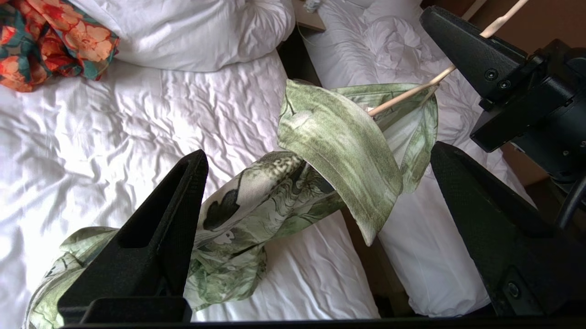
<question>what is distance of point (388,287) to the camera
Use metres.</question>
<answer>Roughly 1.561 m from the viewpoint.</answer>
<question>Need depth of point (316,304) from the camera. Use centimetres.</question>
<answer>About 70.4 cm.</answer>
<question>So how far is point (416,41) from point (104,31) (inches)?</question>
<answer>About 60.0 in, straight-line.</answer>
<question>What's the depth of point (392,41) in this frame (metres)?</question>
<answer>Maybe 1.542 m.</answer>
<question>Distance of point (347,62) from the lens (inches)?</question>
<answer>I'd say 59.7 in.</answer>
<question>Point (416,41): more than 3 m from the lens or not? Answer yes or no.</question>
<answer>no</answer>
